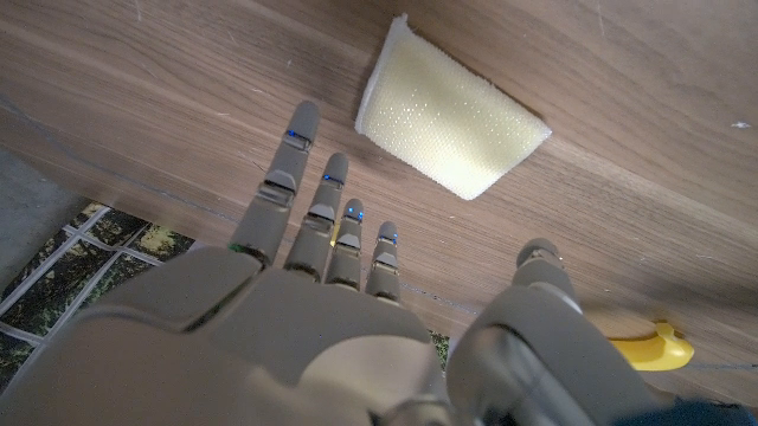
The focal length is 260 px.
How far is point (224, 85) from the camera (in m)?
0.208
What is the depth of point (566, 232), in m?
0.229
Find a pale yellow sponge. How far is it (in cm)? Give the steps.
Pixel: (438, 116)
Endpoints: (375, 69), (507, 171)
Size in the image = sqrt((507 - 375)**2 + (171 - 69)**2) = 167 px
Physical size ~ 10.0 cm
Depth = focal length * physical size / size in the image = 260 * 10.0 / 167 = 15.6 cm
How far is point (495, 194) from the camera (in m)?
0.218
